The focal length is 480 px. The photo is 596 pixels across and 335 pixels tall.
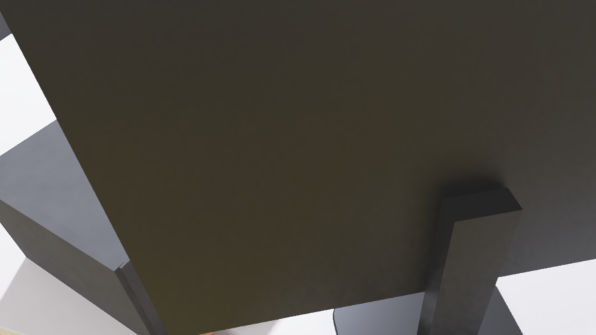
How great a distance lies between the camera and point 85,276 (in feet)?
1.92

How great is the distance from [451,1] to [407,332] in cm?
43.8

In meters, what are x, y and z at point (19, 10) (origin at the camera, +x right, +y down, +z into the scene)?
(-0.138, -0.078, 0.239)

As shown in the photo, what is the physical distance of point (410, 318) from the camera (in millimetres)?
606

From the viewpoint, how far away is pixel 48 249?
61.1cm

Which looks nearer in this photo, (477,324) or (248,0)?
(248,0)

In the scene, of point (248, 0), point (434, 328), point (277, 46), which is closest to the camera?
point (248, 0)

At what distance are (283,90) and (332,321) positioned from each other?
16.03 inches

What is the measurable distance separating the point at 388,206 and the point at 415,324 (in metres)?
0.28

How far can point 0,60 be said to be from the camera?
3.945 ft

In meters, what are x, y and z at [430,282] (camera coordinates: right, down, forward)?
(0.125, 0.109, 0.456)

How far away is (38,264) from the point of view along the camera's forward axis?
0.71m

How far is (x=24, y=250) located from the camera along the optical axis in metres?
0.71

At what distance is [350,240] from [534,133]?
164mm

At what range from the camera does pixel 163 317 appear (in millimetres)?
438

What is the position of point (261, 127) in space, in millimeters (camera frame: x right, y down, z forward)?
(-23, -26, 312)

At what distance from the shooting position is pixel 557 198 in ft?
1.36

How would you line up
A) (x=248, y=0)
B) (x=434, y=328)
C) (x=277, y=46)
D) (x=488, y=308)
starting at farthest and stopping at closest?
(x=488, y=308), (x=434, y=328), (x=277, y=46), (x=248, y=0)

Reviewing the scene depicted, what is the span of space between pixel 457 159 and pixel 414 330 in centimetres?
31.1

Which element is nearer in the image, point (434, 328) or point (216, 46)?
point (216, 46)

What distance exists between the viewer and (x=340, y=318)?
61.3cm

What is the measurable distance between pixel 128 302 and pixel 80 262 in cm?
7.2

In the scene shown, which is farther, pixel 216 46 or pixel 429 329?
pixel 429 329
